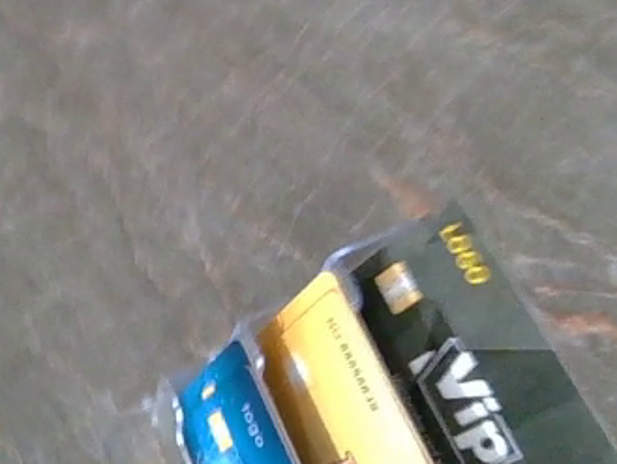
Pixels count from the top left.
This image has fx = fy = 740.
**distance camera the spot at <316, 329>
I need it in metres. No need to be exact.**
Its depth is about 0.19m.

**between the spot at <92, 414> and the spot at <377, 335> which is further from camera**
The spot at <92, 414> lies farther out.

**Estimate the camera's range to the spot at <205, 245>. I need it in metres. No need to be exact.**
Roughly 0.28m from the viewpoint.

